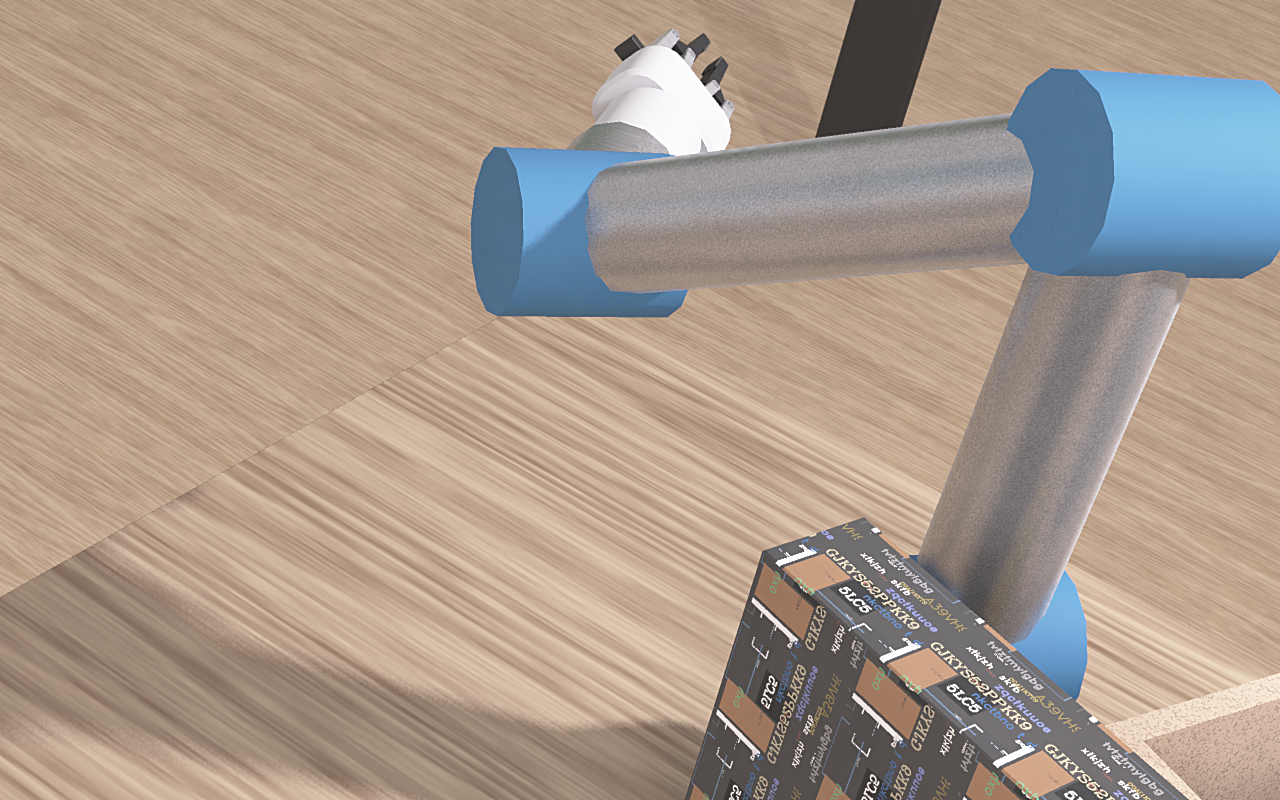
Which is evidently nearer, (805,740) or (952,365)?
(805,740)

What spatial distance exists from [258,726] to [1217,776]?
475mm

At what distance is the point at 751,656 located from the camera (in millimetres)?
822

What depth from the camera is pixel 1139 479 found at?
3.177m

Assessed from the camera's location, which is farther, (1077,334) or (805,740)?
(1077,334)

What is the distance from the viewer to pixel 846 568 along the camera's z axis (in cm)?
80.5

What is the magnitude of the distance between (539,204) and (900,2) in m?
2.537

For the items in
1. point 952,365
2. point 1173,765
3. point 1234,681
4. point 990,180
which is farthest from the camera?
point 952,365

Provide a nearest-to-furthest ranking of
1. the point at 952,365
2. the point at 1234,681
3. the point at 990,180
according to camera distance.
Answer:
the point at 990,180, the point at 1234,681, the point at 952,365

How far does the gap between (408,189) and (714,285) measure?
2.474 meters

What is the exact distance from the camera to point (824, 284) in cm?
346.7

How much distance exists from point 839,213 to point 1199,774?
321 mm

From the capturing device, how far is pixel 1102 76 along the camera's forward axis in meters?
0.839

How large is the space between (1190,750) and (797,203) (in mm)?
313

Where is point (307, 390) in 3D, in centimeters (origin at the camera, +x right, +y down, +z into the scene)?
(-45.6, -1.3, 290.3)

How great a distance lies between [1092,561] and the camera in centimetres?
297.0

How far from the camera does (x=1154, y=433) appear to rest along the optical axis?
3.299 meters

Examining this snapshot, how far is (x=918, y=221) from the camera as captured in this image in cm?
90.6

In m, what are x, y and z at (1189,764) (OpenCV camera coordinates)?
(0.257, 0.170, 0.987)

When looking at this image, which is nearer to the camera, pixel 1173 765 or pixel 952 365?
pixel 1173 765

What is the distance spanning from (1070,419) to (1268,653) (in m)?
2.113

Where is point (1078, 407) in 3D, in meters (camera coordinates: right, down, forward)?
(0.186, 0.003, 0.899)

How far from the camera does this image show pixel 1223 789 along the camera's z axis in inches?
40.28
